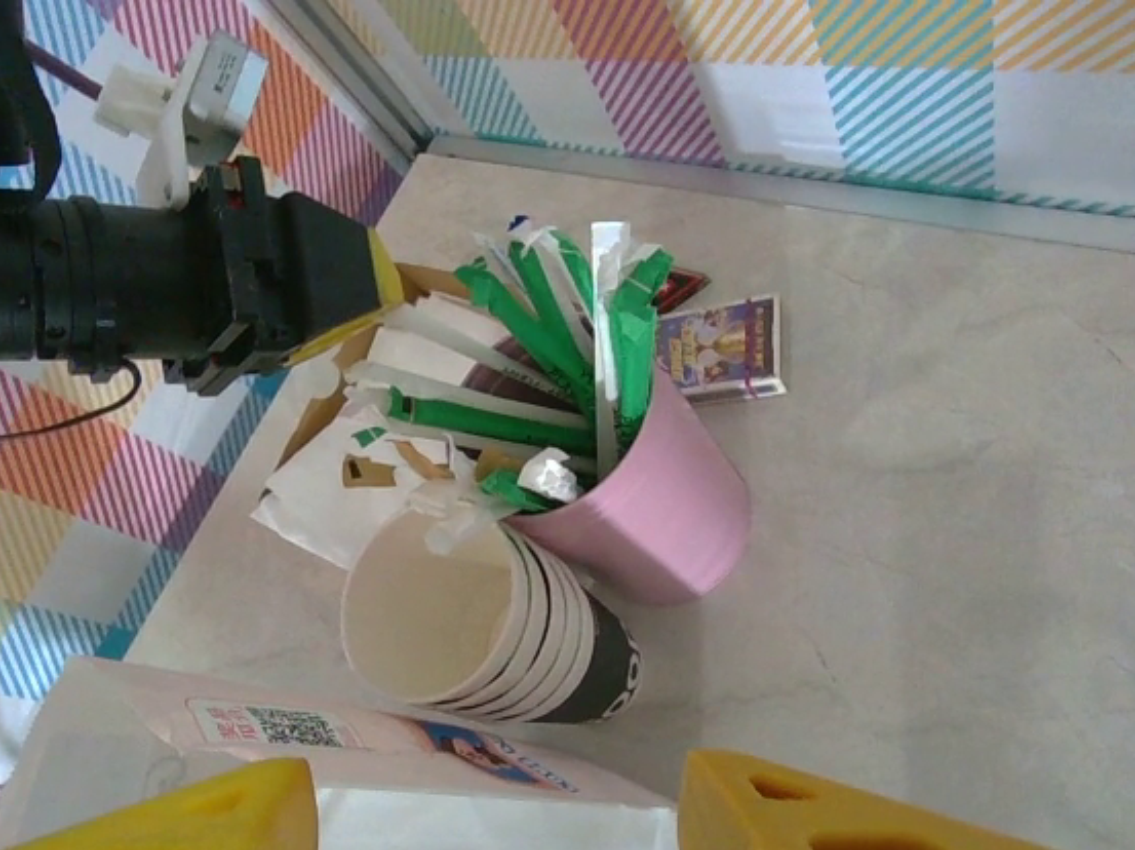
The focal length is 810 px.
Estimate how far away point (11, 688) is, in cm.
71.8
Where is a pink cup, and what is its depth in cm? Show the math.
Position in the image: (655, 516)
Endpoints: (592, 573), (717, 445)
Span in pixels = sqrt((717 - 592)^2 + (573 - 445)^2) = 179 px
Real span ≈ 9.0 cm
Depth = focal length * real span / span in pixels = 810 * 9.0 / 179 = 40.7 cm
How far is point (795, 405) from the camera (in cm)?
46.9
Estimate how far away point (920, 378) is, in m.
0.44
